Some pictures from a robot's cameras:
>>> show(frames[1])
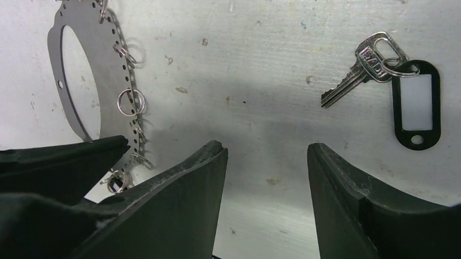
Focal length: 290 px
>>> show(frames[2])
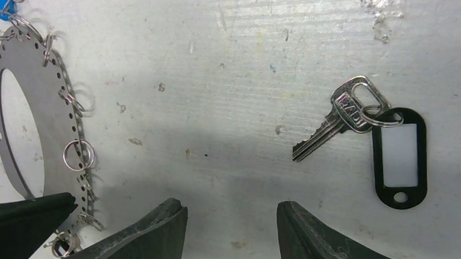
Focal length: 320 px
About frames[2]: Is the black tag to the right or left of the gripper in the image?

Right

